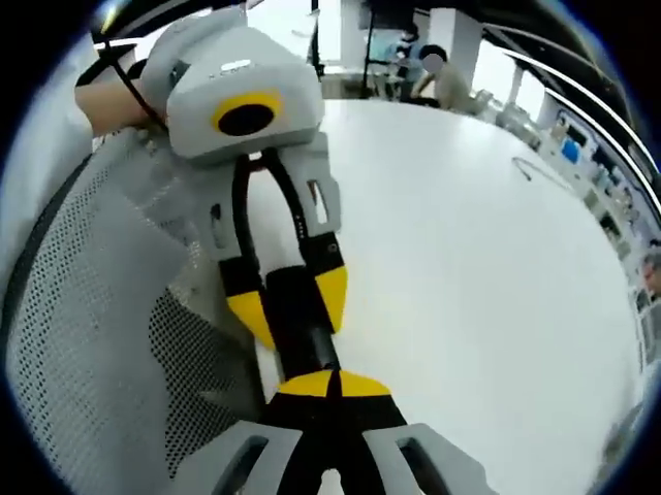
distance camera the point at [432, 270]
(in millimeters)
About 188 mm from the camera.

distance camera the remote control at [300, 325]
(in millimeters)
About 139 mm from the camera.

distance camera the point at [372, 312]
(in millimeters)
About 165 mm from the camera.

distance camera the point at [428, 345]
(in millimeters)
About 149 mm from the camera.

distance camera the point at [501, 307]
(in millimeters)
About 165 mm from the camera.

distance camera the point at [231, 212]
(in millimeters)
About 113 mm from the camera.

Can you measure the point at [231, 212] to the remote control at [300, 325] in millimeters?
roughly 82 mm

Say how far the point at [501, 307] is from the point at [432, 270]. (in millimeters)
86 mm or so.

